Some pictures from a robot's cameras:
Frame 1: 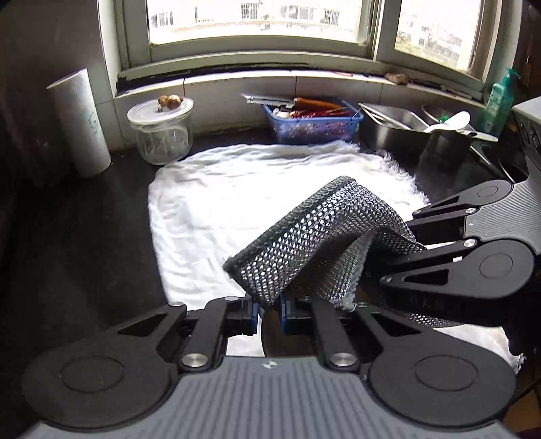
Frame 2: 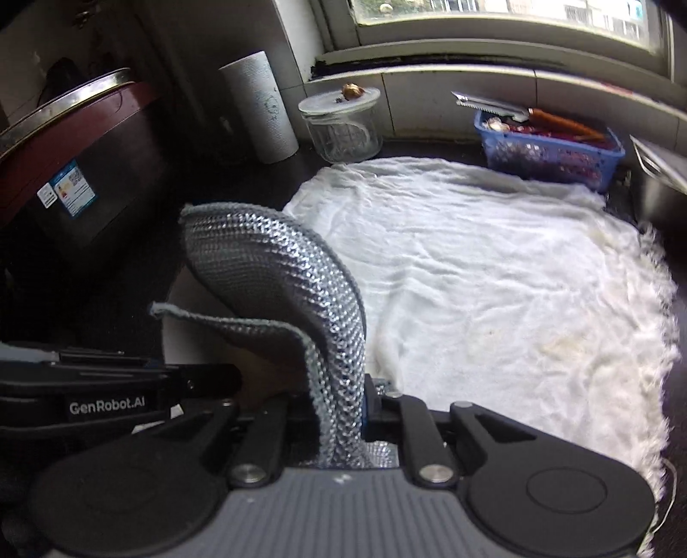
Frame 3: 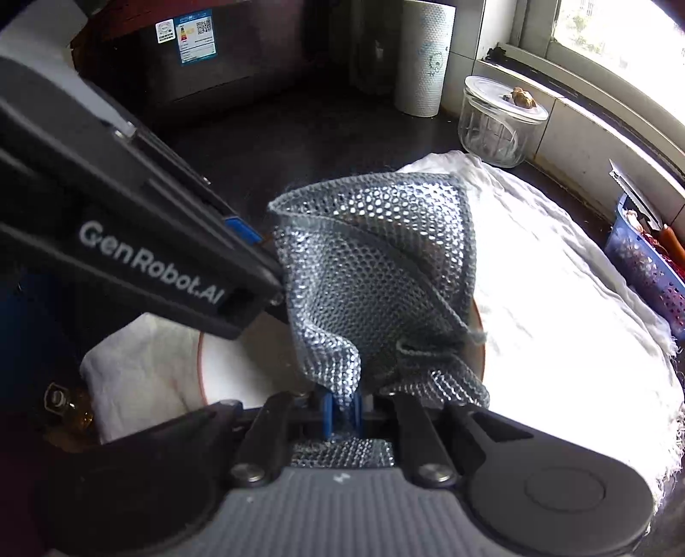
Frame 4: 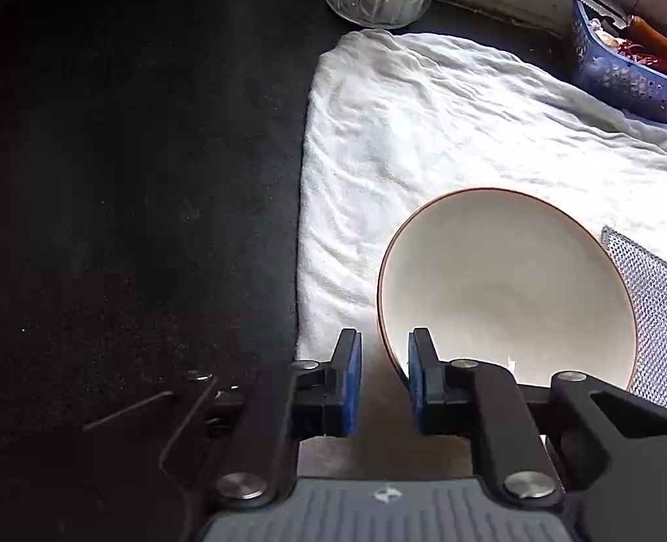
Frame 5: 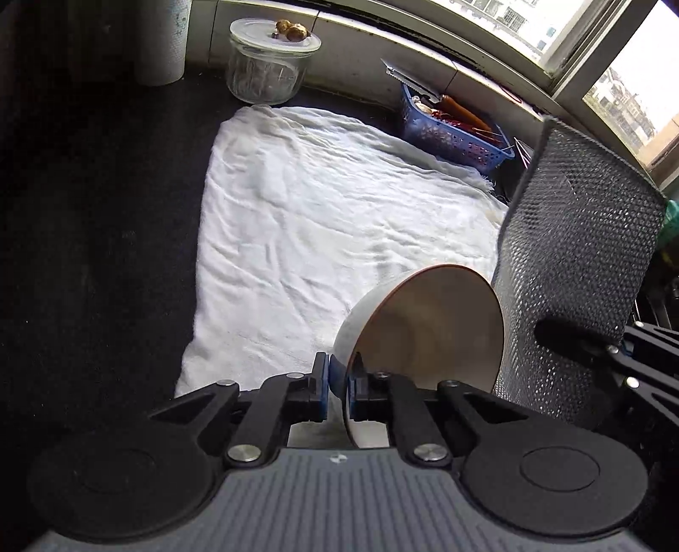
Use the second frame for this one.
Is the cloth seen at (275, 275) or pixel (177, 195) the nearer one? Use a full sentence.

The cloth seen at (275, 275) and pixel (177, 195) differ in depth, and the closer of them is the cloth seen at (275, 275).

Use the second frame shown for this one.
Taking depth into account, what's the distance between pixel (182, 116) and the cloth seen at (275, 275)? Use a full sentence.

The 3D distance between pixel (182, 116) and the cloth seen at (275, 275) comes to 0.55 m.

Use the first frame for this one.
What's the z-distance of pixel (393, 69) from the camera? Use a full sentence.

Along the camera's viewing axis, pixel (393, 69) is 0.47 m out.

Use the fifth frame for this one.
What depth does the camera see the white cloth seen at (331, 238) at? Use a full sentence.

The white cloth seen at (331, 238) sits 0.26 m from the camera.

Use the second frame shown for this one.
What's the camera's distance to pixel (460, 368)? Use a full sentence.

The scene depth at pixel (460, 368) is 0.18 m.

